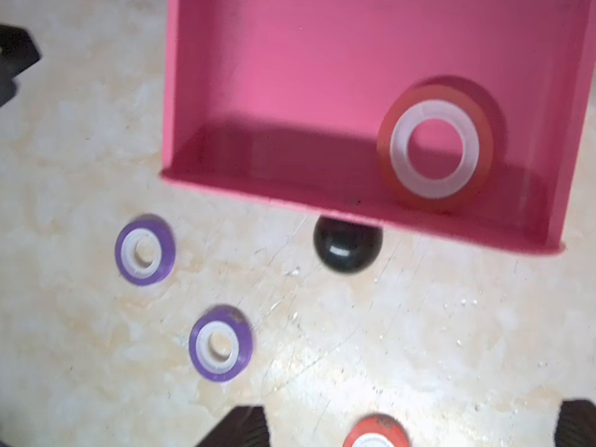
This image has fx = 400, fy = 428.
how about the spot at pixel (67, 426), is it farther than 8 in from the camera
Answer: Yes.
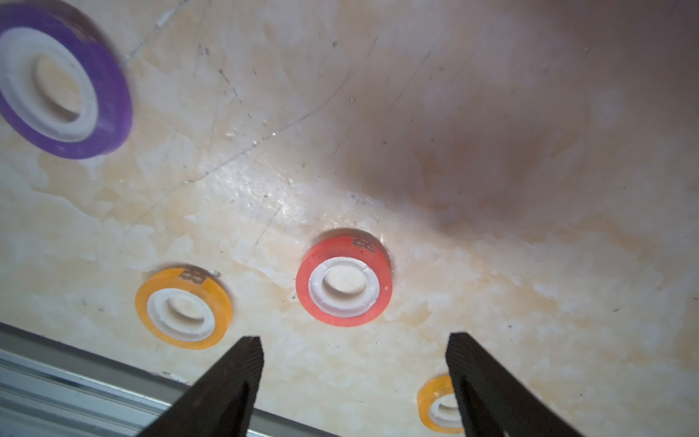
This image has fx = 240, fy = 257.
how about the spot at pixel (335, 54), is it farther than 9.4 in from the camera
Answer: No.
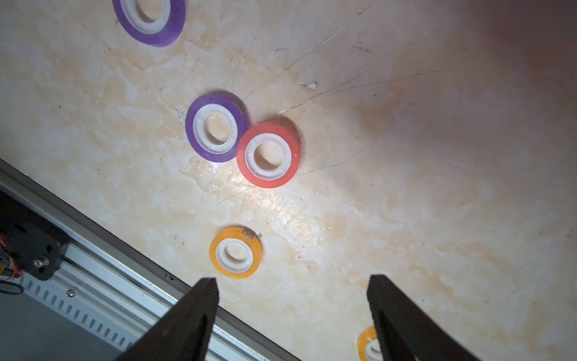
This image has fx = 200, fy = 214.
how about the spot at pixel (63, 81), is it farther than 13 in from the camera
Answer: No.
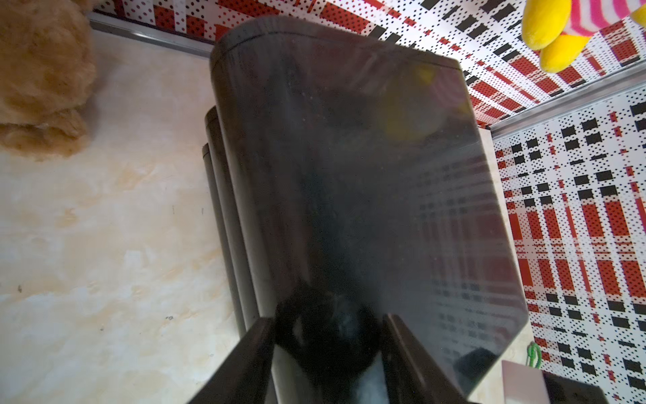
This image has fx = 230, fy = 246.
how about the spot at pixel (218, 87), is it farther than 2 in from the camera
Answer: Yes.
